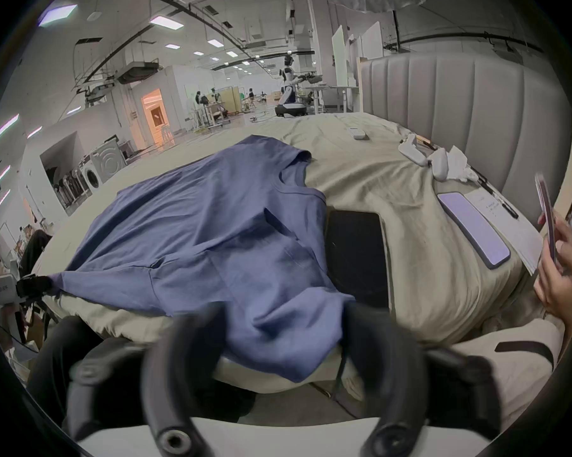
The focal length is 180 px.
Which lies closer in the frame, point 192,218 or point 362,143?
point 192,218

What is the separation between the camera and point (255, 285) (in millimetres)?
147

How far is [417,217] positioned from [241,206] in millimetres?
265

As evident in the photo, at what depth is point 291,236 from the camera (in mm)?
195

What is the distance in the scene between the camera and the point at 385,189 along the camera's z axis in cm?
27.4

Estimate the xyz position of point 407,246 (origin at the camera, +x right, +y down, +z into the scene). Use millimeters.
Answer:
(144, 22, 181)

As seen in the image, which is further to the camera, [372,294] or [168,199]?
[168,199]

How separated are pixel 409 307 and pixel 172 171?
0.64 metres

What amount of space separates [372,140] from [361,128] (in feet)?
0.53

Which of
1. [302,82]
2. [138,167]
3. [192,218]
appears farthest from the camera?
[302,82]

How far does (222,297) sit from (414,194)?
0.32 m

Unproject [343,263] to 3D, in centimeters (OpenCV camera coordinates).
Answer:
(5.9, 3.6, 17.7)

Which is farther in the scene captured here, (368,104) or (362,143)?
(368,104)

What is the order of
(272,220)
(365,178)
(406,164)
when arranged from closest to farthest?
(272,220) < (365,178) < (406,164)

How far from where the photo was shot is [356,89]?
2794 millimetres

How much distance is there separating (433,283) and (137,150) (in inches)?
327.44

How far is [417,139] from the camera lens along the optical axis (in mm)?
473

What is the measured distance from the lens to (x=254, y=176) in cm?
33.7

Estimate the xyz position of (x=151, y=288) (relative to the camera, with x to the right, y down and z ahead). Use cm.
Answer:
(-15.0, 6.8, 15.7)

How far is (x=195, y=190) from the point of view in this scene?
0.35m

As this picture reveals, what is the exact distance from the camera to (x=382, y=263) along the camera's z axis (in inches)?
6.67

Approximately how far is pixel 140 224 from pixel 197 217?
0.14 metres

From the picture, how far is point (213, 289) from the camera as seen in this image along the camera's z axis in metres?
0.15
